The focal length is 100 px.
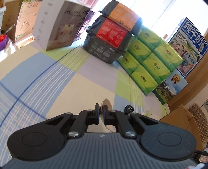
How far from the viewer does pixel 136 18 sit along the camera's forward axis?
0.981ft

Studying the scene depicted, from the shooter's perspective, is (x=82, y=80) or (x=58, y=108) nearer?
(x=58, y=108)

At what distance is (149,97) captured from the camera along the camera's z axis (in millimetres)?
448

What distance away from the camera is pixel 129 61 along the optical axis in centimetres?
46.4

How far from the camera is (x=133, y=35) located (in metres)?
0.361

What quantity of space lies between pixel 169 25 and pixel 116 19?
5.160 ft

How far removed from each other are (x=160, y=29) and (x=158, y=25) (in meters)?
0.063

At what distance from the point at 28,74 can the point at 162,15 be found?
1910 mm

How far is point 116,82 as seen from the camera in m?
0.375

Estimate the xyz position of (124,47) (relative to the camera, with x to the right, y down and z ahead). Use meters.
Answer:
(0.098, -0.151, 0.386)

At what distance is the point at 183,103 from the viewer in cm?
71.3

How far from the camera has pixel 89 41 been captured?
37.4 centimetres

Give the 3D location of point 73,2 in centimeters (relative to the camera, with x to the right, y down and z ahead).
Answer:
(-8.1, -22.5, 19.5)

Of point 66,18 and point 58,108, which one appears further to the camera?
point 66,18

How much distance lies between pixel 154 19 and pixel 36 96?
5.902ft

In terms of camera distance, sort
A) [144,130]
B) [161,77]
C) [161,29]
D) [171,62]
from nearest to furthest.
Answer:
[144,130] → [171,62] → [161,77] → [161,29]

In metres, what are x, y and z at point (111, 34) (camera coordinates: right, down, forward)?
(0.037, -0.185, 0.341)

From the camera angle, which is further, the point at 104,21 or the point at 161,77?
the point at 161,77

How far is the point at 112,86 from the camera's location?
345mm

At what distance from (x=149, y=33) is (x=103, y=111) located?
422mm

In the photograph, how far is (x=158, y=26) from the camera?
3.956ft

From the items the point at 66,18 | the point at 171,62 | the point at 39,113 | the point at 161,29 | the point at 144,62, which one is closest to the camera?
the point at 39,113

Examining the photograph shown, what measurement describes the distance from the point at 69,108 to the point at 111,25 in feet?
1.054
